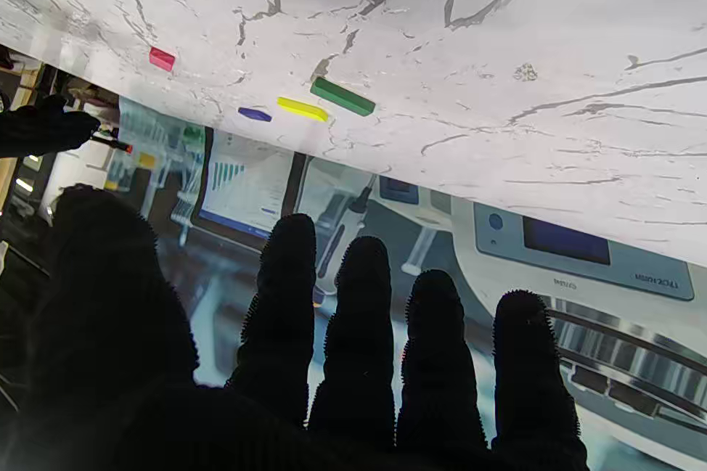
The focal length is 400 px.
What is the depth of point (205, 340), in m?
0.987
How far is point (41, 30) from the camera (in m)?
0.430
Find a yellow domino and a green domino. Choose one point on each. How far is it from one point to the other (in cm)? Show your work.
Yellow domino: pixel (298, 110), depth: about 35.2 cm
Green domino: pixel (327, 90), depth: about 25.8 cm
Offset in the image plane: about 3.7 cm
Depth offset = 35.2 - 25.8 = 9.4 cm
Total distance = sqrt(offset in the image plane^2 + depth offset^2) = sqrt(3.7^2 + 9.4^2) = 10.1 cm
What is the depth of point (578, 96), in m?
0.157
